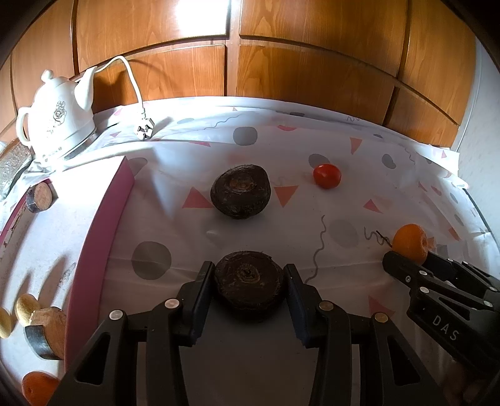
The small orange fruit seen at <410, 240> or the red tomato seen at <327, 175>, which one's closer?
small orange fruit
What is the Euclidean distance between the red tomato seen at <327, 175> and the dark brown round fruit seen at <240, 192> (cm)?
10.1
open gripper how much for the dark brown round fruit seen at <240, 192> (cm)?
4.7
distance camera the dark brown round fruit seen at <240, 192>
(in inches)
5.5
